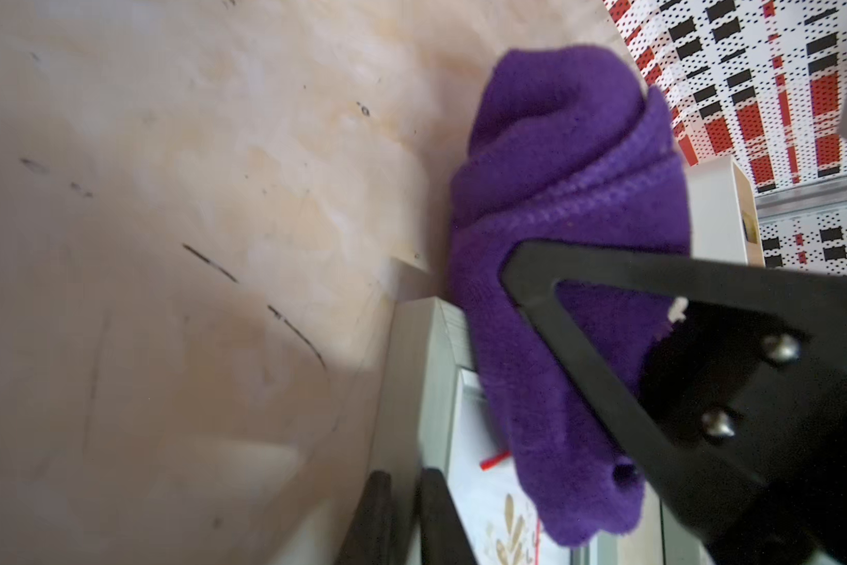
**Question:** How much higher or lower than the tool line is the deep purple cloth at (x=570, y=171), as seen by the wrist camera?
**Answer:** up: 2.8 inches

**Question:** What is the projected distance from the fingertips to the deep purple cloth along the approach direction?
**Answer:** around 1.9 inches

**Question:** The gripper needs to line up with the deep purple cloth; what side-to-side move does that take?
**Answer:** right: 2.1 inches

